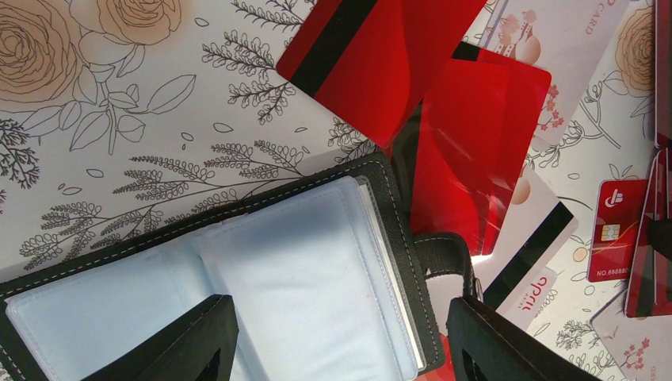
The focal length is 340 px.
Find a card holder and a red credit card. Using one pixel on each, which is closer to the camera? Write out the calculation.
Card holder: pixel (288, 250), depth ≈ 12.9 cm
Red credit card: pixel (621, 192), depth ≈ 17.2 cm
Comparison: 12.9 < 17.2
Answer: card holder
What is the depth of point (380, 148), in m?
0.14
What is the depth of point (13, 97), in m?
0.11
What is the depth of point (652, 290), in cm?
18.7
